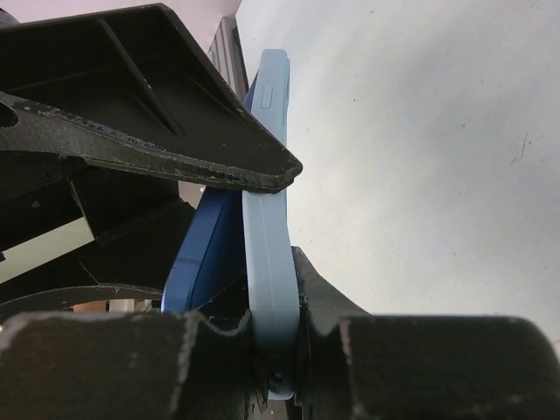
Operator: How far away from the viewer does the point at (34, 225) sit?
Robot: 16.0 cm
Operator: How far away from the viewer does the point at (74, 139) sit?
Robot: 9.4 cm
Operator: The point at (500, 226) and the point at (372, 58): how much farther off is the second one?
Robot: 10.4 cm
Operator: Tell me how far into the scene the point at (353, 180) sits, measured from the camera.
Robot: 29.9 cm
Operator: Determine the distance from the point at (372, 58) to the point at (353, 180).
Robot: 10.7 cm
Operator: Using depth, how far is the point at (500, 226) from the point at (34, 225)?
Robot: 24.2 cm
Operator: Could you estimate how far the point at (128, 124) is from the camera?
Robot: 9.7 cm
